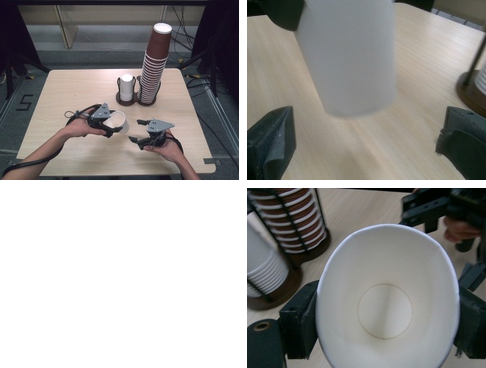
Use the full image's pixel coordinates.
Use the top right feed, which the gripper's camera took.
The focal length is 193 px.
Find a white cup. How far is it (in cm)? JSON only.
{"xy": [347, 54], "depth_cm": 10.2}
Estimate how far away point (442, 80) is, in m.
0.27
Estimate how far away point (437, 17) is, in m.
0.51
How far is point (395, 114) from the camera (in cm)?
21.4
